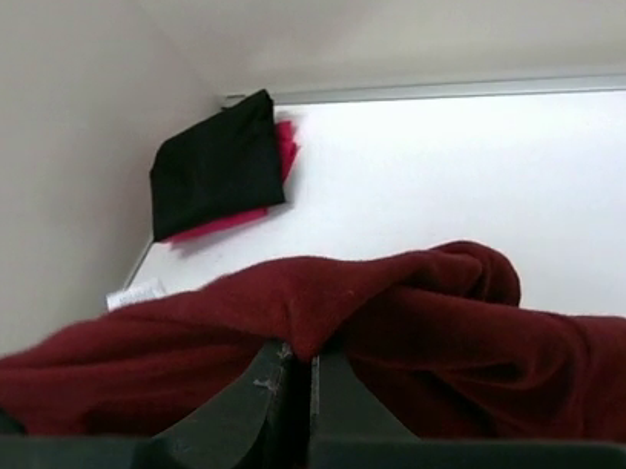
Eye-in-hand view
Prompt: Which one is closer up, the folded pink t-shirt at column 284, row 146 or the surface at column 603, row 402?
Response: the surface at column 603, row 402

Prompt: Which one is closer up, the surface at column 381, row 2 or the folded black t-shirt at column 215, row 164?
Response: the surface at column 381, row 2

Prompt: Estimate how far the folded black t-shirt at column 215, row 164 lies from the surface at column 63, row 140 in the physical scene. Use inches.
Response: Somewhere around 9 in.

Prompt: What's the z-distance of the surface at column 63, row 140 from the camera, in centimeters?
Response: Looks like 90 cm.

